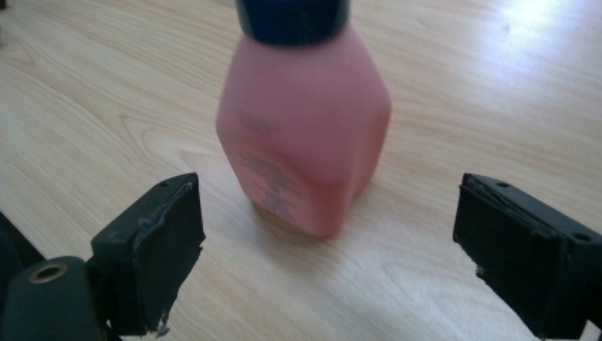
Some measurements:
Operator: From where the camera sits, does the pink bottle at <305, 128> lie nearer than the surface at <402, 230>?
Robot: Yes.
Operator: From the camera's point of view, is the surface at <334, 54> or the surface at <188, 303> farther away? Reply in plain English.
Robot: The surface at <188, 303> is further away.
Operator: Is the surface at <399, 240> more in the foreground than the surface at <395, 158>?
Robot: Yes.
